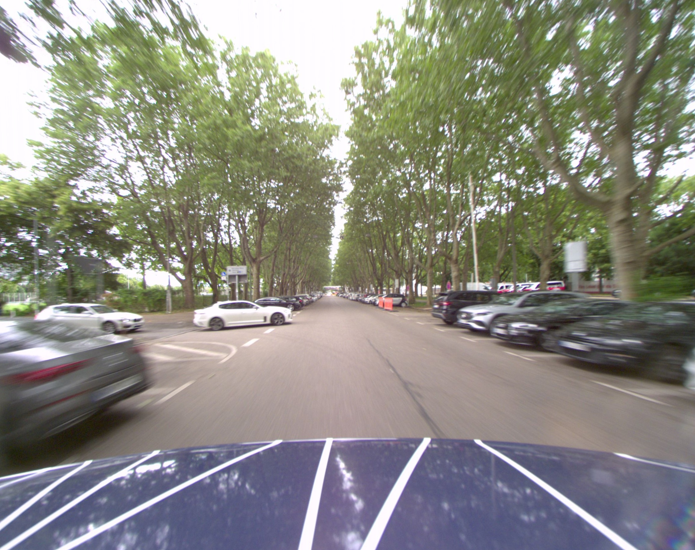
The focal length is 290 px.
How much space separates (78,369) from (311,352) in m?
5.67

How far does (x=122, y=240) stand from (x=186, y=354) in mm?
24595

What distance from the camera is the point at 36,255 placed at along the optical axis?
923 inches

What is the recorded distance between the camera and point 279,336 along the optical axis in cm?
1118

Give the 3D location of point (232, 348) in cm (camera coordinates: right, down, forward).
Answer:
(-373, 238, 896)

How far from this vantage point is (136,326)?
13.1m

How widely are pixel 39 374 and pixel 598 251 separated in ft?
178

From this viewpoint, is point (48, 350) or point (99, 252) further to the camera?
point (99, 252)

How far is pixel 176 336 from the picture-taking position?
12735 millimetres

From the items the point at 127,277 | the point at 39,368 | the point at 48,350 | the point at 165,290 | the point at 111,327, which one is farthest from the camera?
the point at 127,277

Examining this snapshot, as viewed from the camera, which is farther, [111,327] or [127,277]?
[127,277]

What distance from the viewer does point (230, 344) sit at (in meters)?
9.81

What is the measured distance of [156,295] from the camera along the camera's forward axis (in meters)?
25.6

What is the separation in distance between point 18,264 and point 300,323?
1090 inches

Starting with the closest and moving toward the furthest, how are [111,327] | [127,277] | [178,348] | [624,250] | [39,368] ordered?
[39,368] → [178,348] → [624,250] → [111,327] → [127,277]

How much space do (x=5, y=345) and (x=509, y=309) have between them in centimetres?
1187

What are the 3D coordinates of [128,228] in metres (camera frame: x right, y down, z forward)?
(-22.92, -4.75, 29.07)

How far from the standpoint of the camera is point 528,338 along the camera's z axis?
753 centimetres

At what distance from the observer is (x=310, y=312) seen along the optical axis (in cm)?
2408

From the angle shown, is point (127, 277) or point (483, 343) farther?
point (127, 277)

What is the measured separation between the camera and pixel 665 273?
109 feet

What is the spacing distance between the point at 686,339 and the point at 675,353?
0.99 ft

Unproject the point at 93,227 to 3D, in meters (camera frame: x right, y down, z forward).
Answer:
(-22.02, -4.03, 23.92)
